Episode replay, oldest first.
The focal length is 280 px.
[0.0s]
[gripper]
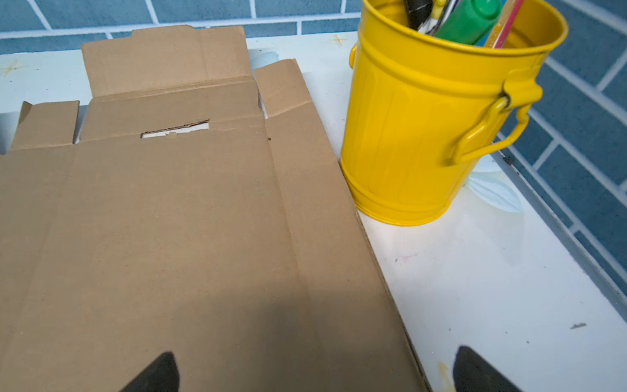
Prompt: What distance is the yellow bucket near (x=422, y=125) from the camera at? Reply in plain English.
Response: The yellow bucket near (x=422, y=125) sits about 14.1 cm away.

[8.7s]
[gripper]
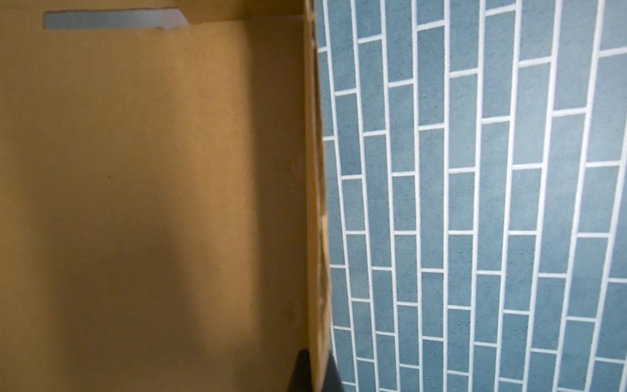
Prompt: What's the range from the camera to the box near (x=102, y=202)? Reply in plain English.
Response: Around 11.0 cm.

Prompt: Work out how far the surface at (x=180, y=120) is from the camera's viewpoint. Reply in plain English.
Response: The surface at (x=180, y=120) sits about 10.9 cm away.

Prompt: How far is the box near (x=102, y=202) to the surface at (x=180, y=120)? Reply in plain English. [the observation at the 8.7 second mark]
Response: Around 4.4 cm, point to point.

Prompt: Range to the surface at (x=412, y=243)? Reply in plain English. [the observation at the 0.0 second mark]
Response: Estimated at 19.0 cm.

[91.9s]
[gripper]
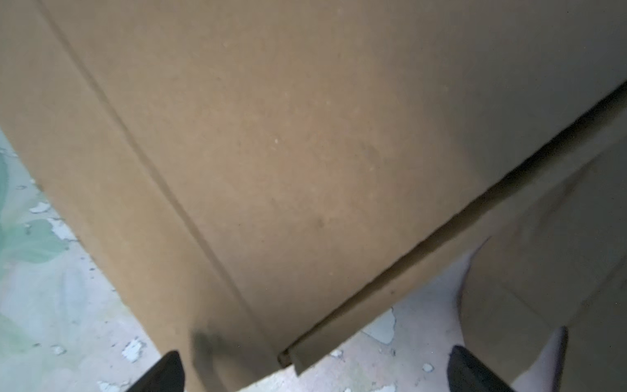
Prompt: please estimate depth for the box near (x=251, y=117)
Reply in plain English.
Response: Somewhere near 8.2 cm.

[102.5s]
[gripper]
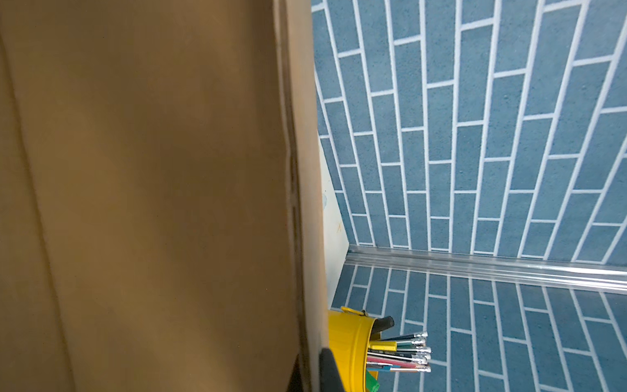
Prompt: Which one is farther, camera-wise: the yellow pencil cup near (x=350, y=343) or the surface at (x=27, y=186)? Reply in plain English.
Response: That's the yellow pencil cup near (x=350, y=343).

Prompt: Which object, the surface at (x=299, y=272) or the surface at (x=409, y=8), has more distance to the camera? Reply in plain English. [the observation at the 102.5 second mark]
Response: The surface at (x=409, y=8) is the farther one.

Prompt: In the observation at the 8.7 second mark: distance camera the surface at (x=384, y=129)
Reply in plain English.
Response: Its depth is about 43.6 cm.

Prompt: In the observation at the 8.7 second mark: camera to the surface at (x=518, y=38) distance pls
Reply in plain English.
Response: About 36.2 cm.

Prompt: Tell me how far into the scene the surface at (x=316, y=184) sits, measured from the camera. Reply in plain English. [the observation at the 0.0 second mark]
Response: Maybe 21.3 cm.

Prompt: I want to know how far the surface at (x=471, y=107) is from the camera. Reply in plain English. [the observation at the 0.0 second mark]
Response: It's about 12.9 cm away.

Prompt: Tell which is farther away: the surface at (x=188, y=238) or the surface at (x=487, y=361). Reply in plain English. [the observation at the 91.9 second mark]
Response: The more distant is the surface at (x=487, y=361).

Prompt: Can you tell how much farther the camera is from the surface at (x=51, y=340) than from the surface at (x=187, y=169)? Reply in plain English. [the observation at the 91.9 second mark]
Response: 6.2 cm more distance.

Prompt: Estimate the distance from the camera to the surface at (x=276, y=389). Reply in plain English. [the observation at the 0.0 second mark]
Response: Maybe 13.4 cm.

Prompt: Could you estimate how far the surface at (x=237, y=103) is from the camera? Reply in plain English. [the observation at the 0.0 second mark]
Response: Somewhere near 27.9 cm.

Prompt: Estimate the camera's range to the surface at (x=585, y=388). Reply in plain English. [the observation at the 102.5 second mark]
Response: I'd estimate 41.3 cm.

